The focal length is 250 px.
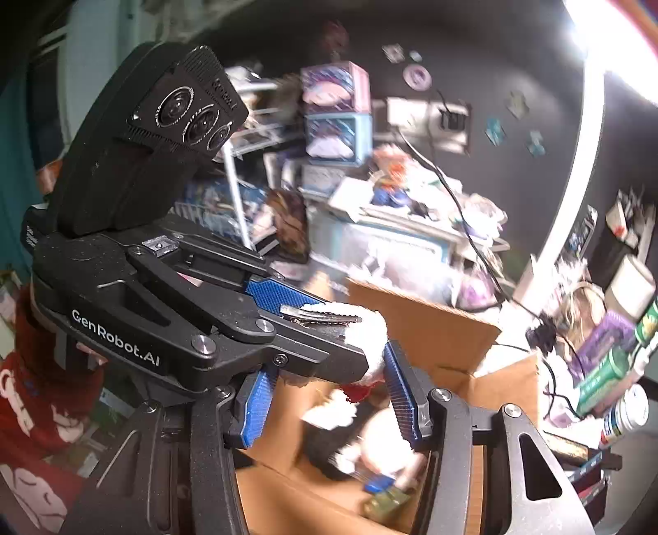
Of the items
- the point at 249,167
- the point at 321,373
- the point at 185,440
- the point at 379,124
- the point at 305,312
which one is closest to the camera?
the point at 185,440

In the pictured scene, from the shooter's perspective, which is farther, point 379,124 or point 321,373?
point 379,124

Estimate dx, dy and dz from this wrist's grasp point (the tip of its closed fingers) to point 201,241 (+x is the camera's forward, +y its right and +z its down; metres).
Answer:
(0.001, -0.073, -0.059)

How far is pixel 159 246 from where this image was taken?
0.10 m

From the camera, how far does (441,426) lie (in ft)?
0.21

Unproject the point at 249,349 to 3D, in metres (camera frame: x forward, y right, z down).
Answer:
(0.077, -0.025, 0.022)

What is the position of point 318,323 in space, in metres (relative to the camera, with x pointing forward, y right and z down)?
(0.122, -0.005, 0.021)

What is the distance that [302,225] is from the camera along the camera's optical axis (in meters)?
0.48

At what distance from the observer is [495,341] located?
16.1 centimetres

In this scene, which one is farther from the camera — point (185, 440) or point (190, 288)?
point (190, 288)

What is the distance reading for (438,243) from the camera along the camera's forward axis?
1.117 feet

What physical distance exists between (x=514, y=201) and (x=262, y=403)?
19.91 inches

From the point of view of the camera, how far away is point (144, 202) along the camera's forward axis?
90 millimetres

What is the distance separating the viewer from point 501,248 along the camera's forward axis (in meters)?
0.42

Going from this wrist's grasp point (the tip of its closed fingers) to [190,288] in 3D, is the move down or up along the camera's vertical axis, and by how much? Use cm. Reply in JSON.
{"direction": "up", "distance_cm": 3.4}

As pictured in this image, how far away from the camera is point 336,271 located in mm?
398

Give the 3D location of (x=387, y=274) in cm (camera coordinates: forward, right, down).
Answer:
(36.3, 8.6, -0.9)

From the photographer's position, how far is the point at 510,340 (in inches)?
9.90

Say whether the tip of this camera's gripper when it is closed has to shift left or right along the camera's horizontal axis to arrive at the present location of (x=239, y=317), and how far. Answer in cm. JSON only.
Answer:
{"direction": "left", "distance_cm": 3.2}

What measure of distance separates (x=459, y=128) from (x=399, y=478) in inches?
21.15

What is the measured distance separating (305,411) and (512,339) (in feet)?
0.86

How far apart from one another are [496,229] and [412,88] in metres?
0.31

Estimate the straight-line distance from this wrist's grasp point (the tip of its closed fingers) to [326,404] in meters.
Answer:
0.12

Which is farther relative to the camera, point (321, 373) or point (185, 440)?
point (321, 373)

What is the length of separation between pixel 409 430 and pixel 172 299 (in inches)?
3.59

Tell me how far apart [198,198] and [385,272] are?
0.47 metres

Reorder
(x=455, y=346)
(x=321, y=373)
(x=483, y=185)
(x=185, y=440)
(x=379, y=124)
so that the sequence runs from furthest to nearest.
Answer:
(x=379, y=124)
(x=483, y=185)
(x=455, y=346)
(x=321, y=373)
(x=185, y=440)
